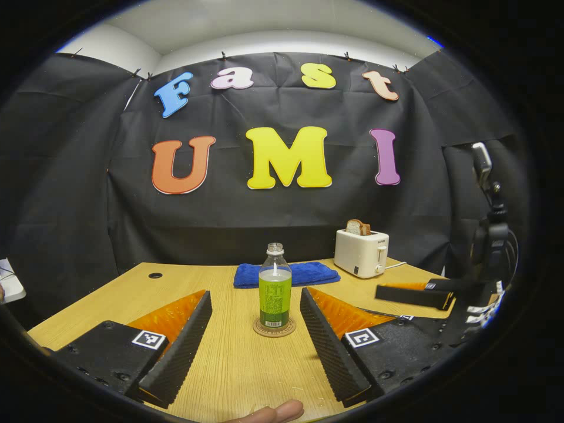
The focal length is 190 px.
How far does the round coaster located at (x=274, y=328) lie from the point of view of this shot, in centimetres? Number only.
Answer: 27.6
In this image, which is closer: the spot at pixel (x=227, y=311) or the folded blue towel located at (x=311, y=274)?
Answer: spot at pixel (x=227, y=311)
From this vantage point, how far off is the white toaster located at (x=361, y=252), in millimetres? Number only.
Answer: 532
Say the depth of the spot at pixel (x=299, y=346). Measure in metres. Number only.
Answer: 0.234
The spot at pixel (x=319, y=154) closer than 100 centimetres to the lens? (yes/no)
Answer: Yes.
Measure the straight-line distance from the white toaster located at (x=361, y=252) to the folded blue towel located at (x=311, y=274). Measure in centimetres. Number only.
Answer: 17.5
